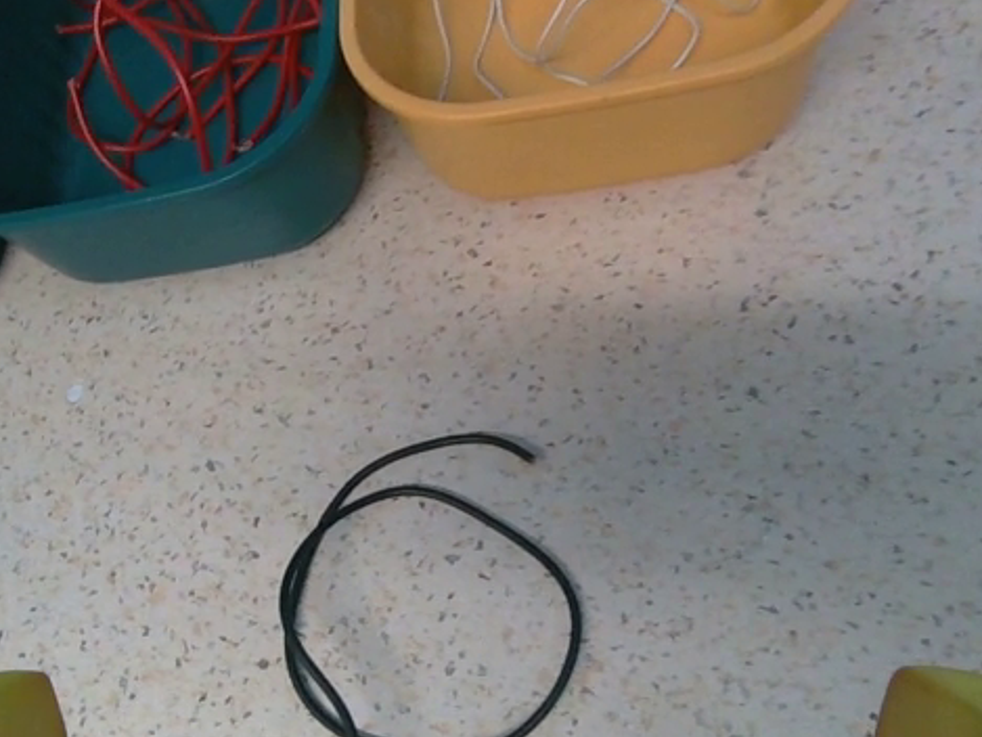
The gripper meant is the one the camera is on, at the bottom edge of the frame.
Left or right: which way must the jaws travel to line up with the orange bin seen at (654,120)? right
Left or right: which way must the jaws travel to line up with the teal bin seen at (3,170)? left
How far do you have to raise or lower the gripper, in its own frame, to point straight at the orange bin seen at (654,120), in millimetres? 41 millimetres up
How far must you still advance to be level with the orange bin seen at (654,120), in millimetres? 199 millimetres
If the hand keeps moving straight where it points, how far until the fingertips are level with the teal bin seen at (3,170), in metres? 0.270 metres
